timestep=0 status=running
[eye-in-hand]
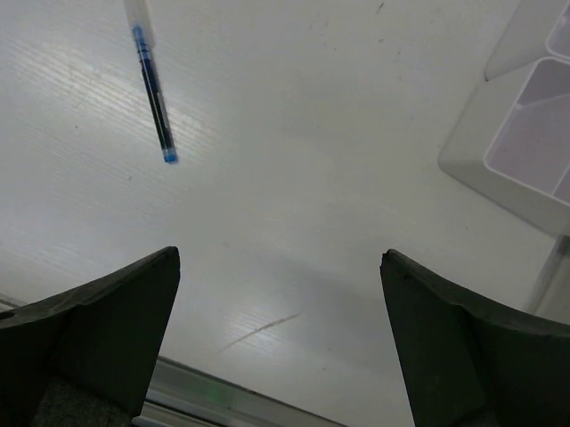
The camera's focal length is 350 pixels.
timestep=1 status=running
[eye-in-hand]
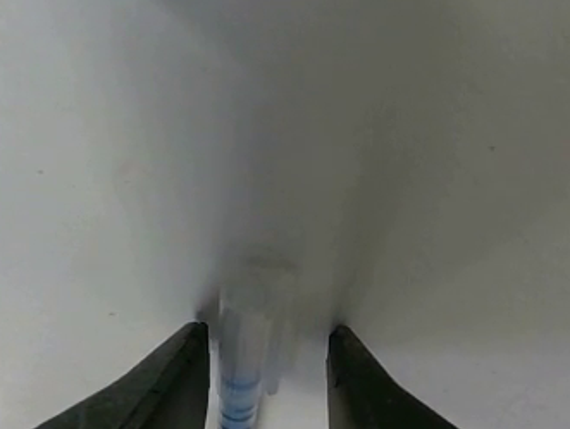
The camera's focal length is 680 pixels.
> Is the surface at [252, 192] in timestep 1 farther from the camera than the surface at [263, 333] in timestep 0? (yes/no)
No.
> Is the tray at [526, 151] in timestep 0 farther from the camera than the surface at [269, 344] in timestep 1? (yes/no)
Yes.
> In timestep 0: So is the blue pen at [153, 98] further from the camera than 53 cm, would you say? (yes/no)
No.
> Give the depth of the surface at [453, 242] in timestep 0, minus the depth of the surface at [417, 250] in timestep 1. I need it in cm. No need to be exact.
22 cm.
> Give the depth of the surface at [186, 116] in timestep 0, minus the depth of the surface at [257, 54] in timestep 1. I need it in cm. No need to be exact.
21 cm.
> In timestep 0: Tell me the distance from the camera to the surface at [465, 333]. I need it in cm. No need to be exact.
About 8 cm.
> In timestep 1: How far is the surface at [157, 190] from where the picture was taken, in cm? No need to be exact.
About 11 cm.
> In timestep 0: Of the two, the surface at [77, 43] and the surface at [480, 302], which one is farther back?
The surface at [77, 43].
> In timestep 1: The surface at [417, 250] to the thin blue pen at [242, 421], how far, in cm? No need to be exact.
About 7 cm.
